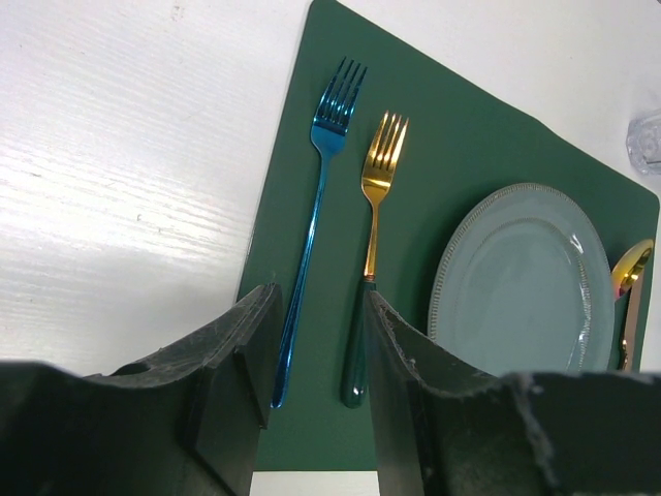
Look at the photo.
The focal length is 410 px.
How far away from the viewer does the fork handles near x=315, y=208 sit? about 24.9 cm
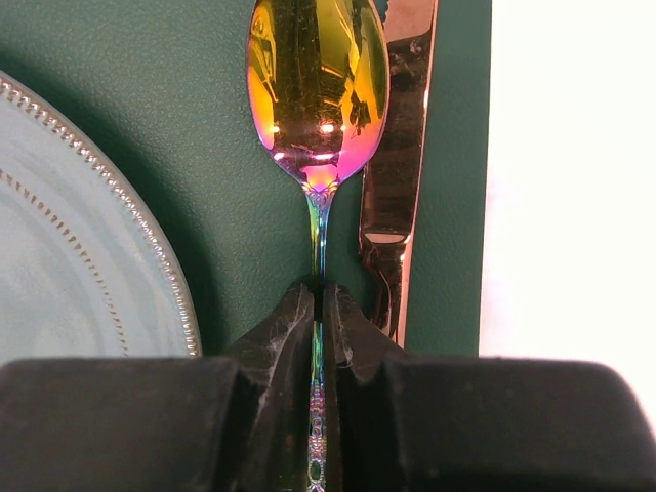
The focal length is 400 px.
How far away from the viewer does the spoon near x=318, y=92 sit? about 10.9 cm
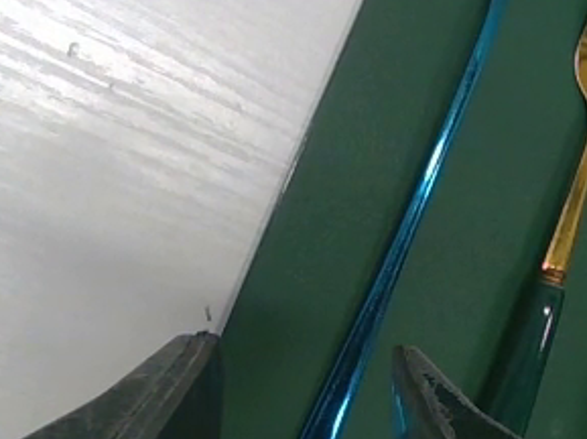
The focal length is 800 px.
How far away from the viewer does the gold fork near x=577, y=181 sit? about 22.5 cm
